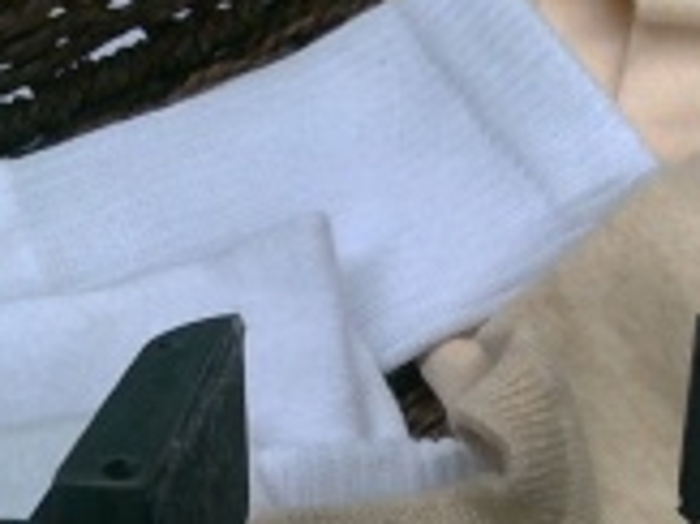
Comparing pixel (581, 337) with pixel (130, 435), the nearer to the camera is pixel (130, 435).
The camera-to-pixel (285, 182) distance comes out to 6.7 inches.
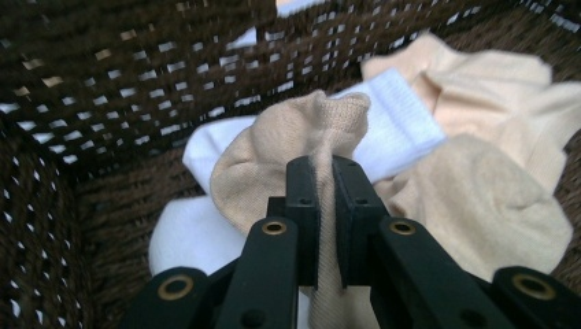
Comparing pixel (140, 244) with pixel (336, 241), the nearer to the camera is pixel (336, 241).
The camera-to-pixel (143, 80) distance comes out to 6.1 inches.
